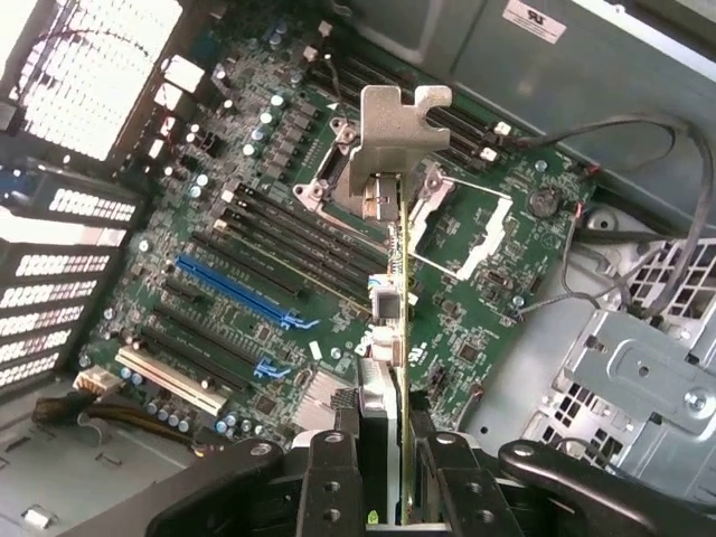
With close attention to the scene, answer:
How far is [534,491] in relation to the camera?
95 mm

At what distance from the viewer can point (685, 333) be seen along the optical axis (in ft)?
0.846

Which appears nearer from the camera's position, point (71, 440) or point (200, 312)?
point (71, 440)

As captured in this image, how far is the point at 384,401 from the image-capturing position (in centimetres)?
13.6

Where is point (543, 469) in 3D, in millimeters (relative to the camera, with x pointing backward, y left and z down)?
(-93, -40, 42)

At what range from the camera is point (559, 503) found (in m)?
0.092

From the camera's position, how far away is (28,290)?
0.831 feet

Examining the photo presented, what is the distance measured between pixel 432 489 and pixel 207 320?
27.0cm

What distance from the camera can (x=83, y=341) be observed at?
1.097 feet

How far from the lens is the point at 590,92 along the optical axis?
0.797ft

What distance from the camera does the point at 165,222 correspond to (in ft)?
1.081

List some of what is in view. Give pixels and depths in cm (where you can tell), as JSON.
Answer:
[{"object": "drive cage", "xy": [627, 380], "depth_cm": 24.9}, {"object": "gpu", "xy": [392, 280]}]

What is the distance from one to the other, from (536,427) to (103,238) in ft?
1.147

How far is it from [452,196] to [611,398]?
16.8cm

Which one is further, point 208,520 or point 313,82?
point 313,82

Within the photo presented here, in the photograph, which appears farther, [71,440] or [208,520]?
[71,440]

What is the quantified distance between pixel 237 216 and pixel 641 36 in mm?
256

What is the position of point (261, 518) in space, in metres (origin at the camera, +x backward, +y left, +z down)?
(-0.095, 0.021, 0.053)
